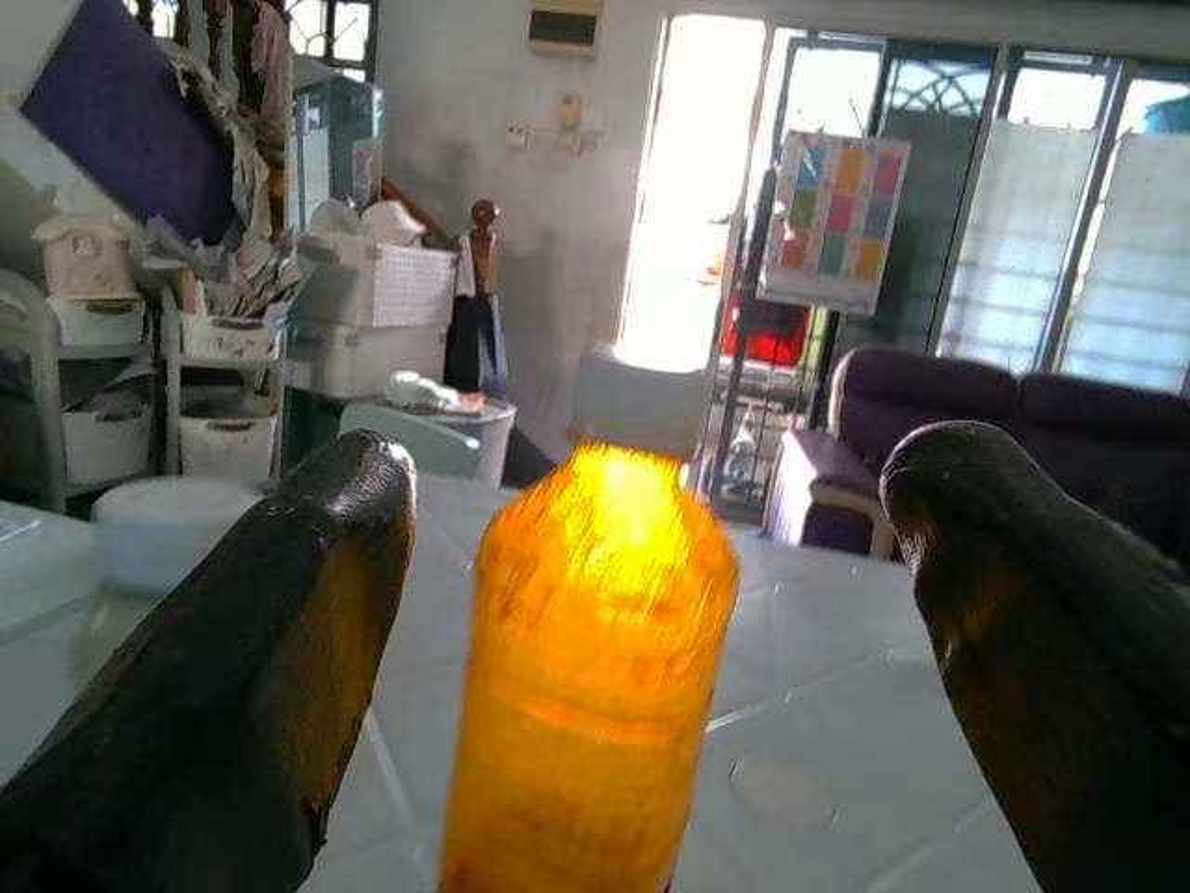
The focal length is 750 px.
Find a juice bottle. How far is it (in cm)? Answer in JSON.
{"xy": [597, 670], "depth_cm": 12.6}
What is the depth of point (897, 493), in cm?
9.5
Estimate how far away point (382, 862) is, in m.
0.26
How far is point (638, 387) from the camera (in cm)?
13.6
